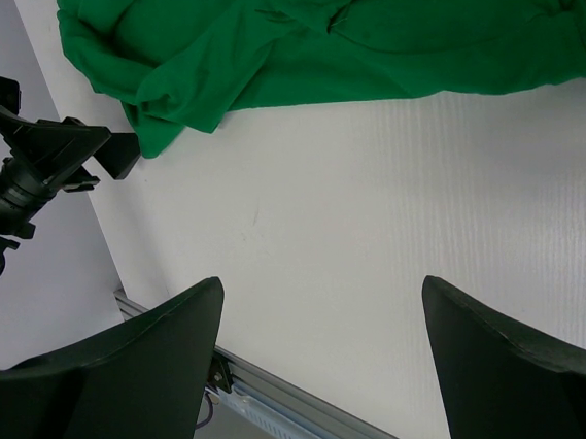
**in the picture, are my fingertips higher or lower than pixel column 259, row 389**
The fingertips are higher in the picture.

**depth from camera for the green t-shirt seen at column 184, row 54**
It's roughly 34.9 cm from the lens.

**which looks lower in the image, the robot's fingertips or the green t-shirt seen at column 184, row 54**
In the image, the robot's fingertips appear lower than the green t-shirt seen at column 184, row 54.

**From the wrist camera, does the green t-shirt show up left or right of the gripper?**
Pretty sure it's left.

